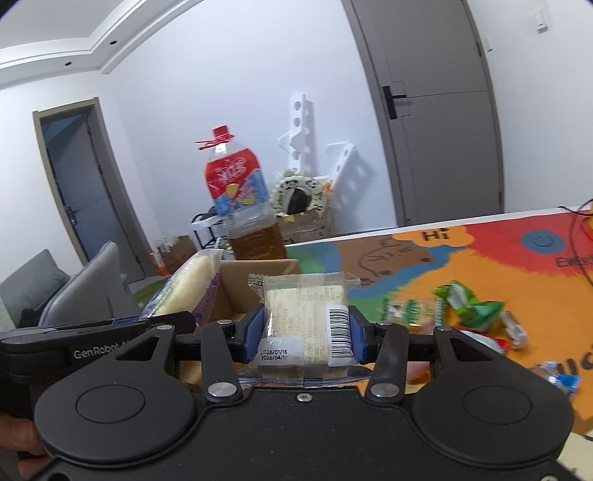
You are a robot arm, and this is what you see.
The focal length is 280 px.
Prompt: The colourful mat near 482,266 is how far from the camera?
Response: 1.2 feet

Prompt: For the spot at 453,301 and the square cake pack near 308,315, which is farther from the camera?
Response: the spot at 453,301

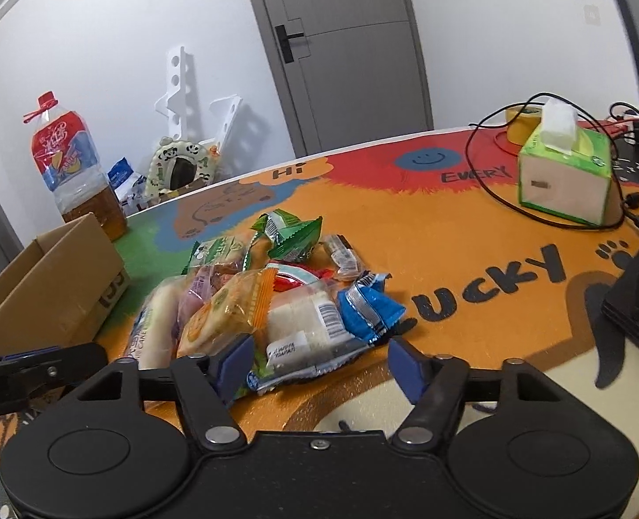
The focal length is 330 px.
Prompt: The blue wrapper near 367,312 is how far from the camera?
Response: 0.7 feet

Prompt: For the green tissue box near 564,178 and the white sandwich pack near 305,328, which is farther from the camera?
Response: the green tissue box

